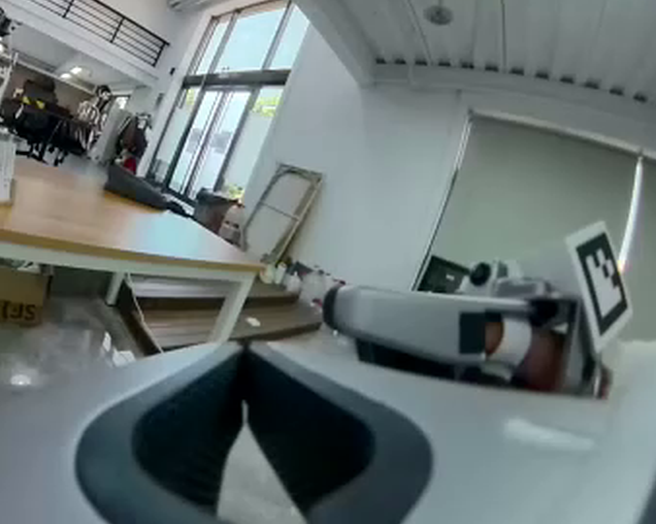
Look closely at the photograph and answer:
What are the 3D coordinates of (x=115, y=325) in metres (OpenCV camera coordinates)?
(-1.079, 0.388, 1.292)

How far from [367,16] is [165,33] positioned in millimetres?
5325

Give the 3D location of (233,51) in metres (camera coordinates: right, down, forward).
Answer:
(-1.599, -4.029, 4.489)

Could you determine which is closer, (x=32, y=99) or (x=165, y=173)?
(x=32, y=99)

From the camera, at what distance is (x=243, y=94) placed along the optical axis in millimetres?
4351

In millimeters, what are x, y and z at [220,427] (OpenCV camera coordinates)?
(-35, 62, 98)

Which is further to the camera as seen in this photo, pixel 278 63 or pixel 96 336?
pixel 278 63

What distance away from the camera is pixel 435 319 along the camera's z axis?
0.145 metres

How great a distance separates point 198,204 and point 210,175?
0.884 metres

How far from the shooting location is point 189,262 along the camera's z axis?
0.742 metres

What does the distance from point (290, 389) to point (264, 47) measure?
5650 millimetres

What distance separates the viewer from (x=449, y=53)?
2.514m

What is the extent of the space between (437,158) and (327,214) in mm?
1292

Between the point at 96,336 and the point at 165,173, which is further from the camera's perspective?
the point at 165,173

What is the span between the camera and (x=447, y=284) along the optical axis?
2.328 meters

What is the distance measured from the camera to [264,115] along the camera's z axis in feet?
13.633

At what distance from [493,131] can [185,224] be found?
10.444 ft

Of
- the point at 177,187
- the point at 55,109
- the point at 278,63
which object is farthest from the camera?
the point at 177,187

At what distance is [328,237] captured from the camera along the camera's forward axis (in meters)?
3.263

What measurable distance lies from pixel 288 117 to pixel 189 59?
11.345ft

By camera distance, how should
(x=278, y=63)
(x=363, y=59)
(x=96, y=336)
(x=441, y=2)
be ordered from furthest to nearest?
(x=278, y=63) > (x=363, y=59) > (x=441, y=2) > (x=96, y=336)

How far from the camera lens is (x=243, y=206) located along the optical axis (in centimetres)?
371.9

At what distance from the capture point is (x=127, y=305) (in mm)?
1322
